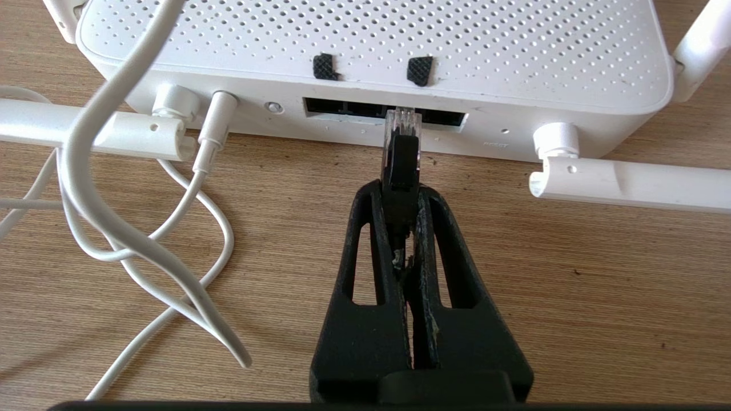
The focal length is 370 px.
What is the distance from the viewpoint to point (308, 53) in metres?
0.130

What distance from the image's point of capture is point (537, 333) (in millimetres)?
128

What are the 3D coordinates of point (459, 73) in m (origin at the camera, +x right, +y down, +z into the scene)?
(0.033, -0.049, 0.128)

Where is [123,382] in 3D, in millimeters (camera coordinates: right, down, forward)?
(-82, 58, 122)

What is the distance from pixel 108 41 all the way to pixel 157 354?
4.45 inches

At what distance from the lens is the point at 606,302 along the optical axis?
0.132 metres

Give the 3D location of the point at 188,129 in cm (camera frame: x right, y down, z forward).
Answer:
(-7.8, -3.6, 15.9)

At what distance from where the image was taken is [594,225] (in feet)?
0.472

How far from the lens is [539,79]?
0.127 meters

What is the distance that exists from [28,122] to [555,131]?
0.623 ft

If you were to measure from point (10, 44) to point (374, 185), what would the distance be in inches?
8.03

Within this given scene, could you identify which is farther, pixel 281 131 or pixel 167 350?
pixel 281 131

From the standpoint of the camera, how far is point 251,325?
0.129 meters

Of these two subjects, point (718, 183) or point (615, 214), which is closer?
point (718, 183)

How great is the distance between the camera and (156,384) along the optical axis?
0.121m

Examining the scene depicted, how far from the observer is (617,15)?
13.6cm

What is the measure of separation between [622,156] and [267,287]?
0.521 feet

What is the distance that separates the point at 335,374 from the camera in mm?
66

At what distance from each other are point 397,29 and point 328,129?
0.046 m

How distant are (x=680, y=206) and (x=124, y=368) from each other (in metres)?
0.199
